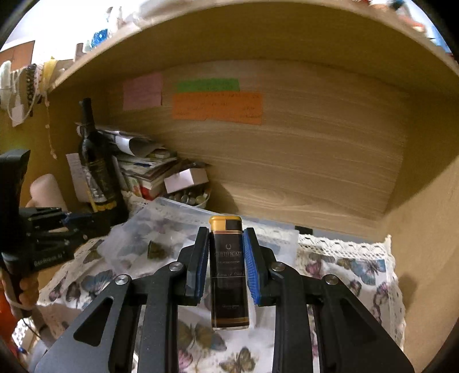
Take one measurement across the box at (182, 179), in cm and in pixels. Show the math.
Physical size ≈ 9.5 cm
Edges: (165, 185), (206, 173)
Size in pixels = sqrt((206 - 165)^2 + (185 - 173)^2) = 43 px
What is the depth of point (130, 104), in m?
0.40
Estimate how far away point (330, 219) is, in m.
0.35
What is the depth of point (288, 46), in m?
0.16
